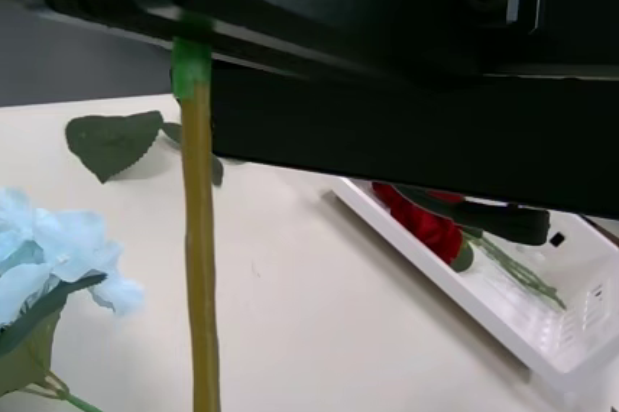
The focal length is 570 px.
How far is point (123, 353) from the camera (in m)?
0.372
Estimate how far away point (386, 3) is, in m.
0.066
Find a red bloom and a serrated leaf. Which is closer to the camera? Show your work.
Red bloom: pixel (446, 240), depth ≈ 64.0 cm
Serrated leaf: pixel (104, 148), depth ≈ 51.4 cm
Compare the depths: 51.4 < 64.0
Answer: serrated leaf
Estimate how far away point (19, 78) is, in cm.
189.1
